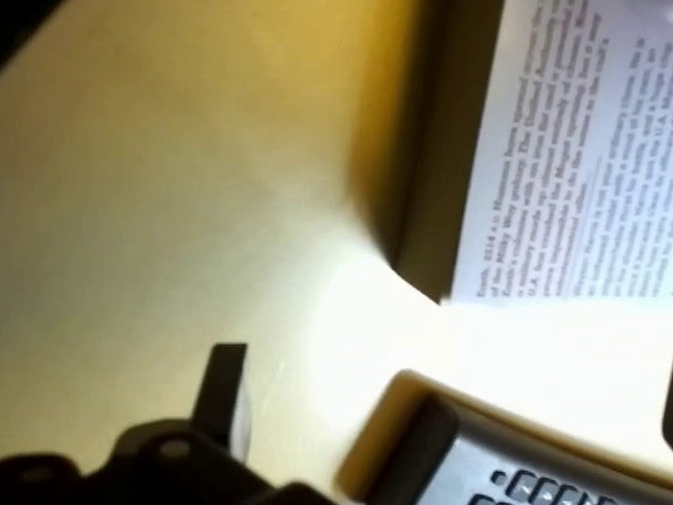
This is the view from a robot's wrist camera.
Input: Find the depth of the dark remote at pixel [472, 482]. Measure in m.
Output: The camera is 0.25 m from the dark remote at pixel [472, 482].
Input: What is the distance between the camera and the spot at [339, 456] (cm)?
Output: Close to 26 cm.
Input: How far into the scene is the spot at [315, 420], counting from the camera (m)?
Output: Around 0.26 m.
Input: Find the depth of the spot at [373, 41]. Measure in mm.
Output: I'd say 218 mm.
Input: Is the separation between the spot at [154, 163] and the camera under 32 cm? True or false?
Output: True.
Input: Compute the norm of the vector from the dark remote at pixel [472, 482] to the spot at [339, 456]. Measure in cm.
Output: They're about 4 cm apart.
